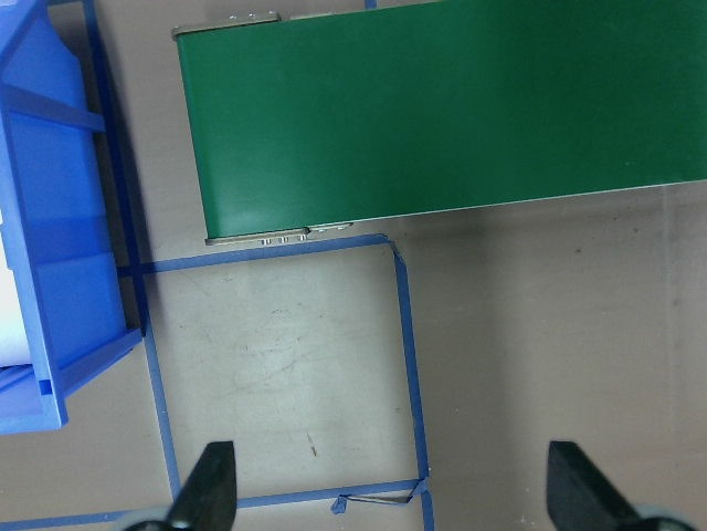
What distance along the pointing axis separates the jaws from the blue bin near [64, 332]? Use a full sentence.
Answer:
For the fingertips to be even with the blue bin, the arm must advance 209 mm.
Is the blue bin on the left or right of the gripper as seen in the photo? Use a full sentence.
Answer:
Relative to the gripper, the blue bin is on the left.
